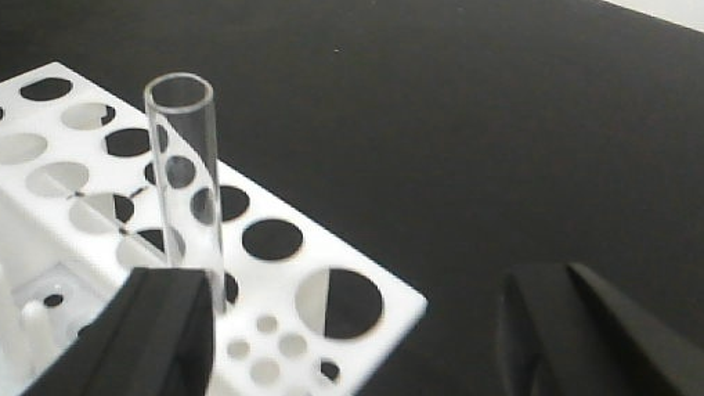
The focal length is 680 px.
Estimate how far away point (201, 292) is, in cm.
10.8
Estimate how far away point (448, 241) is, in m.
0.406
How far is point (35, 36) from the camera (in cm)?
54.5
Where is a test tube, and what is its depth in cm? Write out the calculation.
Location: (179, 99)
Endpoints: (159, 195), (219, 191)
Apparent size = sqrt((219 - 159)^2 + (195 - 191)^2) = 60 px
True size: about 1.7 cm
Distance from the camera = focal length * true size / apparent size = 680 * 1.7 / 60 = 19.3 cm
